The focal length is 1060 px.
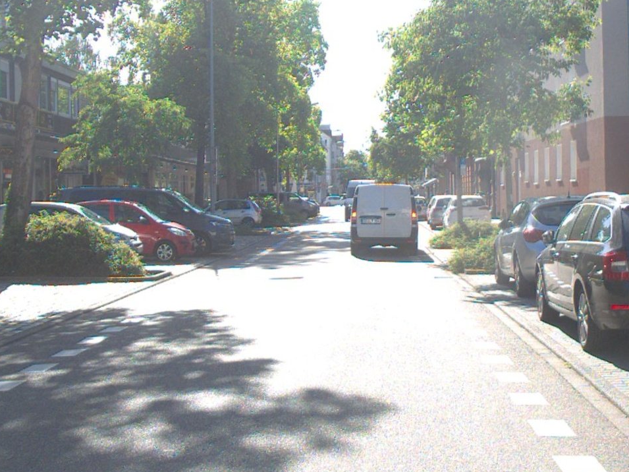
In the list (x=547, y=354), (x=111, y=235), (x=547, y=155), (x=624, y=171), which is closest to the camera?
(x=547, y=354)

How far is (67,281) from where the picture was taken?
2147 centimetres

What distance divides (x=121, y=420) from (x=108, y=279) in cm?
1446

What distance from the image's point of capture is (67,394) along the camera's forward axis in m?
8.93

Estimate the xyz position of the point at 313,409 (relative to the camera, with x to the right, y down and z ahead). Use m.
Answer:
(-0.01, 1.19, 7.76)

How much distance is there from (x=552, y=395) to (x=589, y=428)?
1148mm

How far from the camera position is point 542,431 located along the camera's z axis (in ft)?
23.0

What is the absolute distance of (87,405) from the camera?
27.7ft

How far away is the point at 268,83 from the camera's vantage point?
53980 millimetres

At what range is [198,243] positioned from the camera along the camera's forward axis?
28.8m

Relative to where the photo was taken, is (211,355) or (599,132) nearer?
(211,355)

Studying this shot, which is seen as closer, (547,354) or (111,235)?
(547,354)

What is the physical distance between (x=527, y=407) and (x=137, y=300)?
10.9 m

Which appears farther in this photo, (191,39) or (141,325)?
(191,39)

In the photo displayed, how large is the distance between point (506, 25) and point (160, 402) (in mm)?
14213

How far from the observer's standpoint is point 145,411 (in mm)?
7908

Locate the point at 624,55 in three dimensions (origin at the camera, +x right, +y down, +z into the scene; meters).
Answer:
(9.78, -5.42, 32.98)

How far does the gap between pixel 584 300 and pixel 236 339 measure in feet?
12.6

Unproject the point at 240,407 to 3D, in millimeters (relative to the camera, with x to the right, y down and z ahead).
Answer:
(-542, 1201, 7944)

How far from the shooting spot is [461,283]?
19.2 m

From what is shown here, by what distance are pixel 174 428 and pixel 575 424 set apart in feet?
8.91

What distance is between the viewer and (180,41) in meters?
44.9

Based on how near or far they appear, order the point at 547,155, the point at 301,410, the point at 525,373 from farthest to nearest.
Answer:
1. the point at 547,155
2. the point at 525,373
3. the point at 301,410
